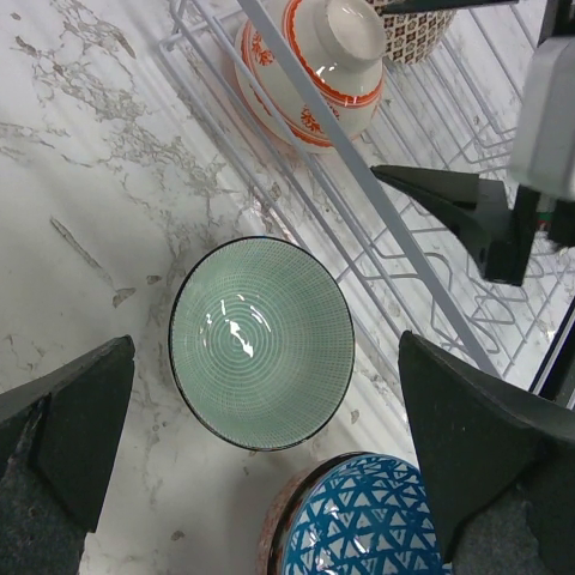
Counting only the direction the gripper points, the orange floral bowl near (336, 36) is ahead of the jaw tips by 21.3 centimeters.
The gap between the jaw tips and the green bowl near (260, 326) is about 15.1 centimeters.
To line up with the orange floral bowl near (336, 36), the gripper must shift right.
